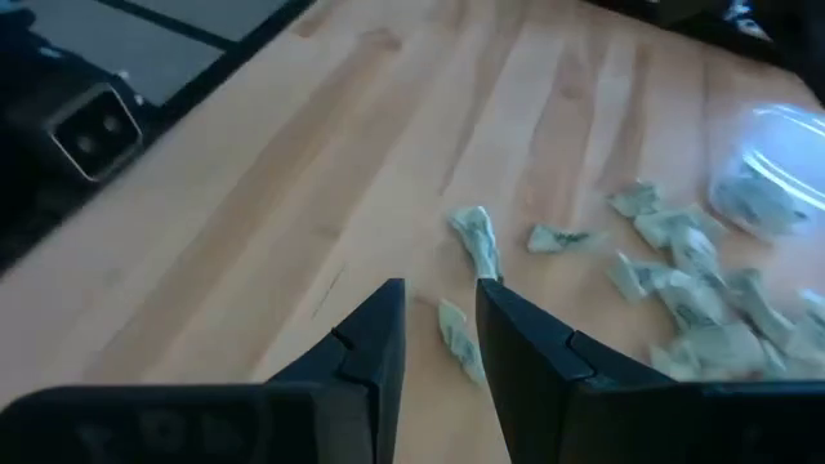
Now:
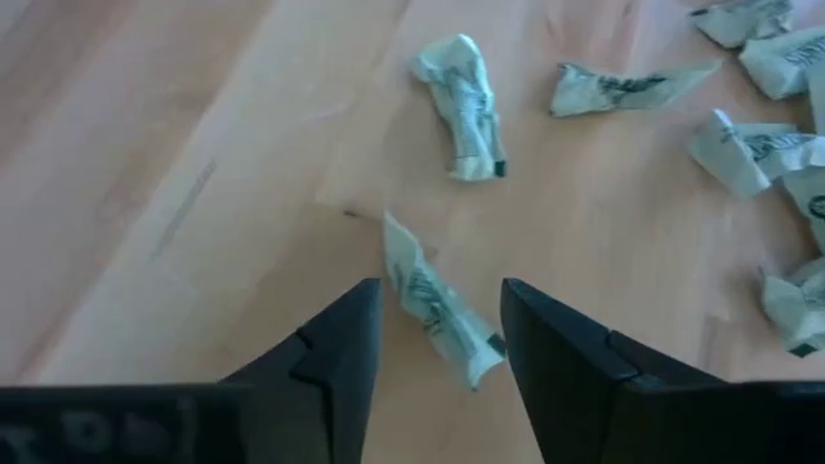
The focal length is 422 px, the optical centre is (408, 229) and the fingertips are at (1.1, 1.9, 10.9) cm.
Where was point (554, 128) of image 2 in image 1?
[529, 259]
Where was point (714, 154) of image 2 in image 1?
[618, 276]
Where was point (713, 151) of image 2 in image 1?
[617, 275]
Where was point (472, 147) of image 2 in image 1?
[486, 268]
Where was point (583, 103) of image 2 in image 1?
[546, 246]
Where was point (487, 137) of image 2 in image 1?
[494, 262]
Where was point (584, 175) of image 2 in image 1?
[547, 287]
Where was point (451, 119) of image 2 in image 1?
[473, 251]
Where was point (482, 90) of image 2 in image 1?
[490, 236]
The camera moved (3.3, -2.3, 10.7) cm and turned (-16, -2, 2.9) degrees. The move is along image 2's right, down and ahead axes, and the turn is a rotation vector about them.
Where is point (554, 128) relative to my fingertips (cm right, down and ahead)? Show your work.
Match in image 1: (529, 259)
Lens distortion: small
Corrected for the turn = (529, 259) rotated by (16, 2, -2.9) degrees = (546, 133)
Disparity in x = 546 − 554 = -8 px, too small to triangulate
Depth ≈ 15.0 cm
Right of the camera = (x − centre x) × depth / focal length = (554 − 408) × 15.0 / 422 = 5.2 cm
Down from the camera = (y − centre y) × depth / focal length = (128 − 229) × 15.0 / 422 = -3.6 cm
Offset = (right, down, depth) − fingertips = (5.2, -3.6, 15.0) − (1.1, 1.9, 10.9) = (4.1, -5.5, 4.1) cm
Between the fingers? no
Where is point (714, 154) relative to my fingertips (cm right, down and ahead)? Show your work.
Match in image 1: (618, 276)
Lens distortion: small
Corrected for the turn = (618, 276) rotated by (16, 2, -2.9) degrees = (639, 146)
Disparity in x = 639 − 714 = -75 px
Pixels from centre = 639 − 408 = 231 px
Depth = (focal length × move right − pixels from centre × move ahead) / disparity = (422 × 3.3 − 231 × 10.7) / (-75) = (1392.6 − 2471.7) / (-75) = -1079.1 / (-75) = 14.4 cm
Right of the camera ≈ 10.6 cm
Down from the camera ≈ -2.6 cm
Offset = (right, down, depth) − fingertips = (10.6, -2.6, 14.4) − (1.1, 1.9, 10.9) = (9.5, -4.5, 3.5) cm
Between the fingers? no
